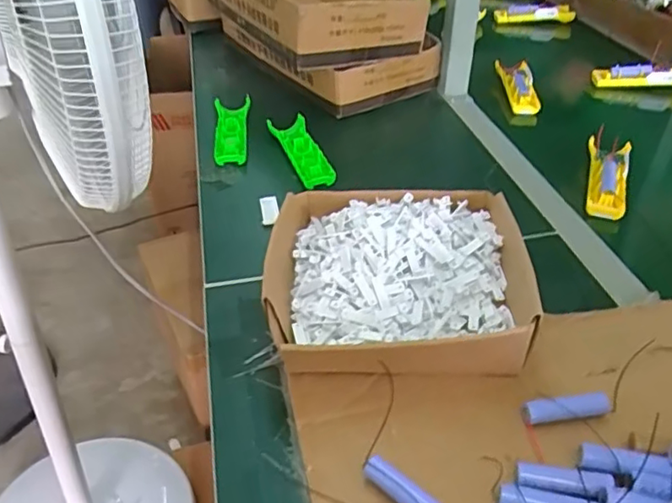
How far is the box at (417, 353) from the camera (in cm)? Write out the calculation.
Edges: (261, 290), (539, 290)
Physical span ≈ 26.7 cm
Span in pixels = 539 - 261 = 278 px
Focal length ≈ 600 px
Depth = focal length × physical span / span in pixels = 600 × 26.7 / 278 = 57.6 cm
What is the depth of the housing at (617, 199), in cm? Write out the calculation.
Edges: (594, 135), (587, 214)
Physical span ≈ 10.3 cm
Span in pixels = √((594 - 587)² + (214 - 135)²) = 79 px
Depth = focal length × physical span / span in pixels = 600 × 10.3 / 79 = 78.2 cm
